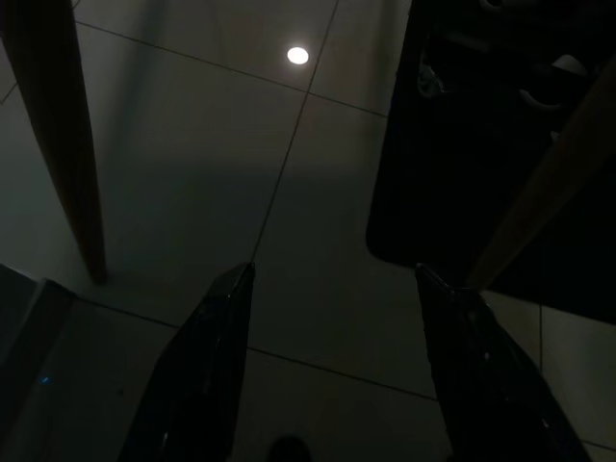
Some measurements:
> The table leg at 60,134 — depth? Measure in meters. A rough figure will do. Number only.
0.38
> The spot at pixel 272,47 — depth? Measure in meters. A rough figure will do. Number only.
1.01
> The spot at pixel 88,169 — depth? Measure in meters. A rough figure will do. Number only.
0.45
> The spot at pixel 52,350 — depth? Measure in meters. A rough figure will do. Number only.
0.69
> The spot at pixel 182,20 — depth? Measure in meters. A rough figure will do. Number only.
0.99
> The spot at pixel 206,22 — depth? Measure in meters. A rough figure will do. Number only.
1.01
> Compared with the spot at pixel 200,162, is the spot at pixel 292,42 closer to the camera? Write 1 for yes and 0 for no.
0
